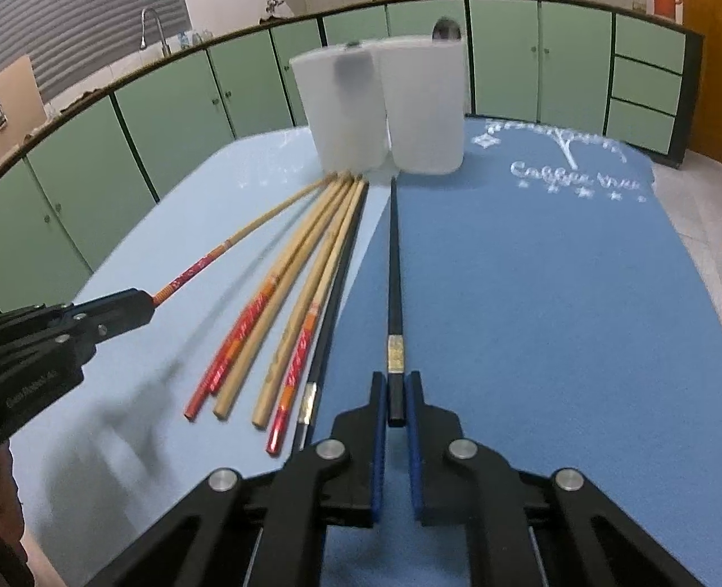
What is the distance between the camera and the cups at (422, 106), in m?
Roughly 0.253 m.
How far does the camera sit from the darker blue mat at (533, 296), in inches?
Roughly 7.1 in.
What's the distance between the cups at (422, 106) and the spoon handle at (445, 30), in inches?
Roughly 3.4 in.
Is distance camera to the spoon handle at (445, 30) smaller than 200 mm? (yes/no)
No.
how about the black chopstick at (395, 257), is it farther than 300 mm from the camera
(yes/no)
No.
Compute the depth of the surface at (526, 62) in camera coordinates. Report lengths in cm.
Roughly 129.6 cm.
